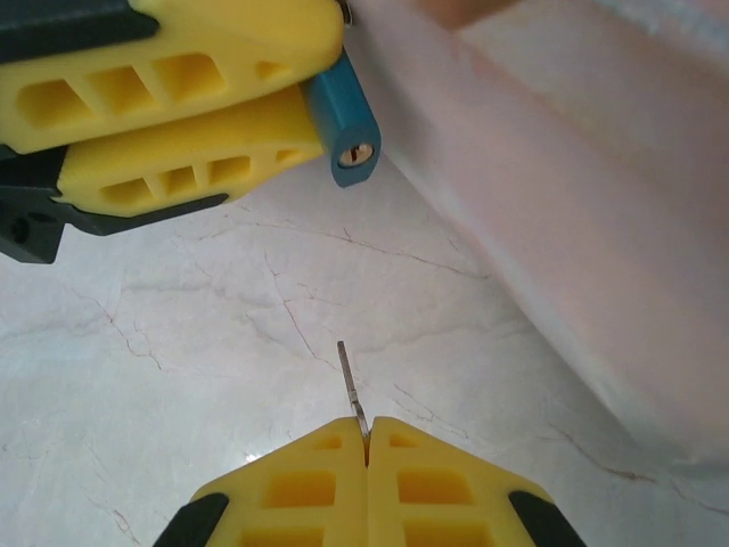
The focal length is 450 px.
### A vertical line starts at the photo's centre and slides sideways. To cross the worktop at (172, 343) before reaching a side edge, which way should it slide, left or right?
Left

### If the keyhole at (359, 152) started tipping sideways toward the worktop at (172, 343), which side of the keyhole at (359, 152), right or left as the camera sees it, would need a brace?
Left

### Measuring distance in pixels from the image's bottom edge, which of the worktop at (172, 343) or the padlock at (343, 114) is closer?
The worktop

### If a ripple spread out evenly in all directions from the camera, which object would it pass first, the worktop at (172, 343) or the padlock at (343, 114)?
The padlock

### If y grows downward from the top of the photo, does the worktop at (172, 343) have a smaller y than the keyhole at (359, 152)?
No

